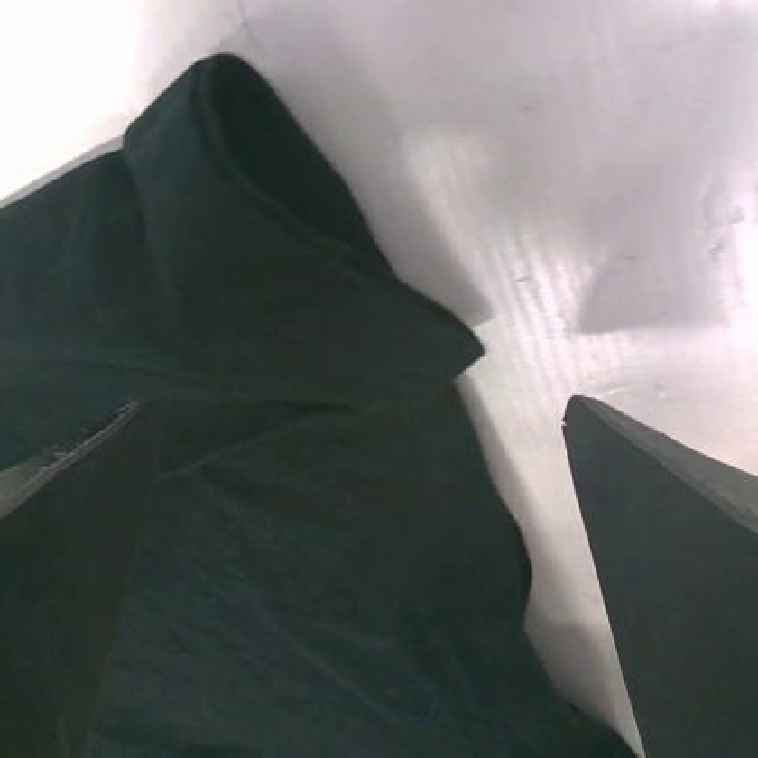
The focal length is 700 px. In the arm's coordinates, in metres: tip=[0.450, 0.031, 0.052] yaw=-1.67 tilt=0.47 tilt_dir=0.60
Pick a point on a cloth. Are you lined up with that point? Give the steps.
Cloth: pixel (331, 587)
Spot straight below the gripper: (393, 348)
Offset right in the image ≈ -0.024 m
Offset up in the image ≈ -0.111 m
Image right, in the arm's axes = (cos(yaw), sin(yaw)) = (cos(-1.67), sin(-1.67)) = (-0.099, -0.995)
Image up, in the arm's axes = (-sin(yaw), cos(yaw)) = (0.995, -0.099)
Move = offset right × image right + offset up × image up = -0.024 × (-0.099, -0.995) + (-0.111) × (0.995, -0.099) = (-0.108, 0.035) m
New position = tip + move = (0.450, 0.031) + (-0.108, 0.035) = (0.342, 0.066) m
Distance to move = √((-0.108)² + 0.035²) = 0.114 m
Lined up (within 0.02 m)? 0.114 ≥ 0.02, so no
